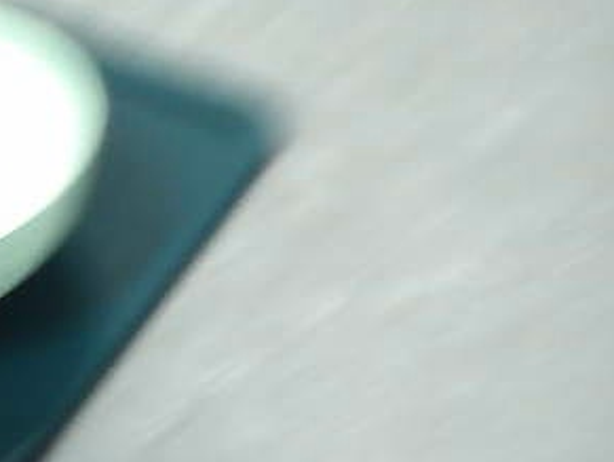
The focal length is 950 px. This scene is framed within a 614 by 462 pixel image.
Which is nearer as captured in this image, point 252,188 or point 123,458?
point 123,458

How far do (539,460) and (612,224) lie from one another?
13.3 cm

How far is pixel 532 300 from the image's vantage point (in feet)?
1.23

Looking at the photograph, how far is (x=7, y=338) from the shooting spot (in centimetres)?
33.5

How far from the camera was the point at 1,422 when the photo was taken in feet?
1.01

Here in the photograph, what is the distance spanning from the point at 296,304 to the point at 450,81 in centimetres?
17.2

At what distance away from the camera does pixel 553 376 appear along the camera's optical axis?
1.142 ft

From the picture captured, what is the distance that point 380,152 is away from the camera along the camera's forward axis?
434 millimetres

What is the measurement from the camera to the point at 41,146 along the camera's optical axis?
1.133 feet

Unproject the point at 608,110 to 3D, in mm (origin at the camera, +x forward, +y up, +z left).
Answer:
(472, 58, -147)

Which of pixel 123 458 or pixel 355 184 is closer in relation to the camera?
pixel 123 458

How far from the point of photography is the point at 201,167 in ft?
1.35

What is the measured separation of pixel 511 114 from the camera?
46.3 cm

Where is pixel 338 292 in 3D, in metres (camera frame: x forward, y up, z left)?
(0.370, -0.024, -0.012)

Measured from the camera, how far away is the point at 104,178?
402 mm

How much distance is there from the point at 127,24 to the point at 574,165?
9.12 inches

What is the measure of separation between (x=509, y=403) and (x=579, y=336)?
47 mm

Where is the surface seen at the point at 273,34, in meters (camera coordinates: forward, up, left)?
(0.496, 0.100, 0.017)

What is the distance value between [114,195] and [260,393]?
0.375ft

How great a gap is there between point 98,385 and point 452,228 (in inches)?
6.37

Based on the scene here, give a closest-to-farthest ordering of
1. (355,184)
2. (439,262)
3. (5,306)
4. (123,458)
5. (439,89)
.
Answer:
1. (123,458)
2. (5,306)
3. (439,262)
4. (355,184)
5. (439,89)

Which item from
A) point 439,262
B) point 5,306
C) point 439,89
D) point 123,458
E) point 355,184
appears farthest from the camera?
point 439,89
